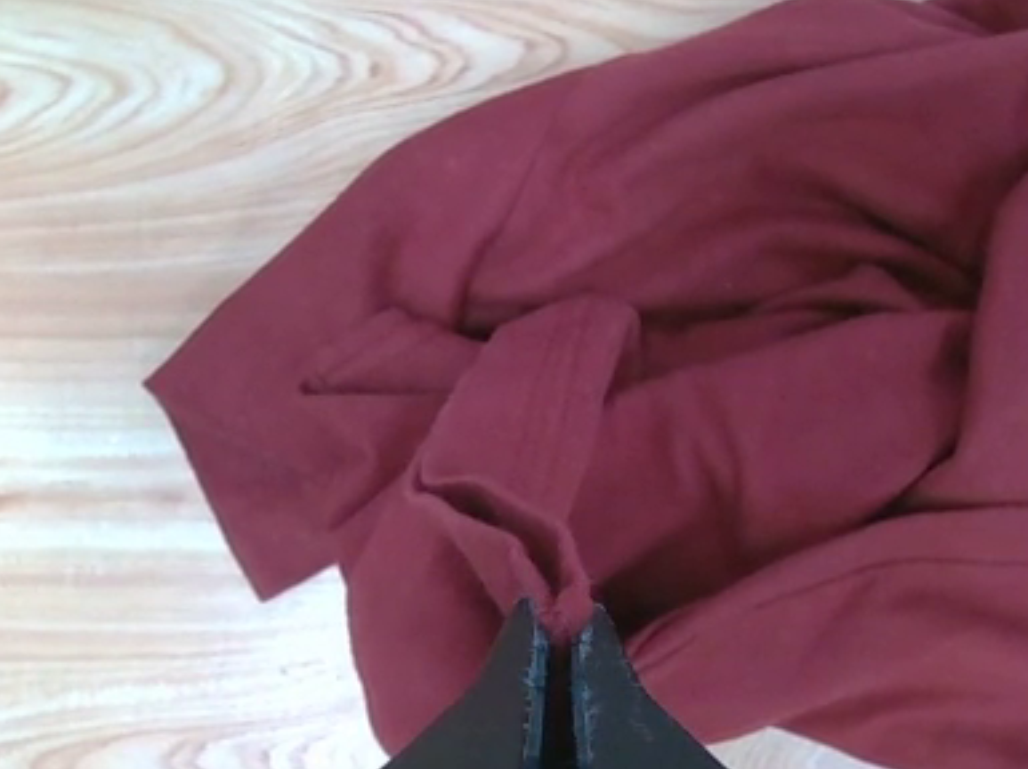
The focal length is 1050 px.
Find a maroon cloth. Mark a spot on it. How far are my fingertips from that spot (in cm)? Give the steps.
Where the fingertips would meet: pixel (560, 642), depth ≈ 14.9 cm
Maroon cloth: pixel (933, 356), depth ≈ 26.0 cm
Forward = object depth - fingertip depth = 26.0 - 14.9 = 11.1 cm
Right of the fingertips ≈ 9.2 cm
Down from the fingertips ≈ -5.6 cm
Total distance = sqrt(forward^2 + right^2 + down^2) = sqrt(11.1^2 + 9.2^2 + (-5.6)^2) = 15.5 cm
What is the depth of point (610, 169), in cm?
27.4
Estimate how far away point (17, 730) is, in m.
0.320
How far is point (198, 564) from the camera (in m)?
0.316
